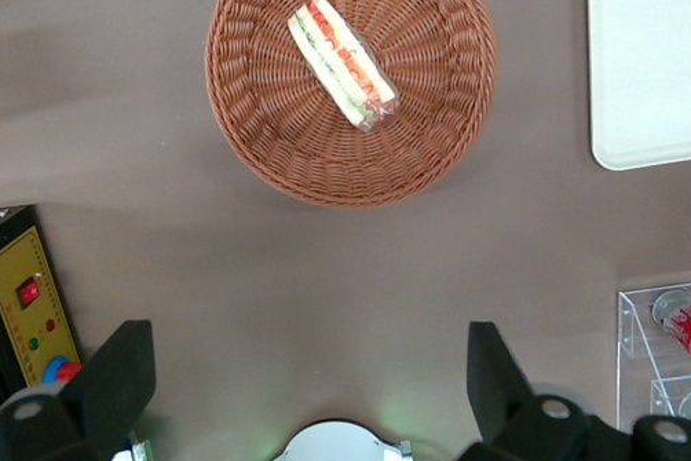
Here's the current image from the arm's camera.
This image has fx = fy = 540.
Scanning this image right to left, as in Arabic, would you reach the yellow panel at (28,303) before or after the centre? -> after
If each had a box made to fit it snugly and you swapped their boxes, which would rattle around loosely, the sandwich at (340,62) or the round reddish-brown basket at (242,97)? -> the sandwich
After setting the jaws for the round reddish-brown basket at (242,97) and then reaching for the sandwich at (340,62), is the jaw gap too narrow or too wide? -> too wide
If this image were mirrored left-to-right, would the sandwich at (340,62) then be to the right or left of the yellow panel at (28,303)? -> left
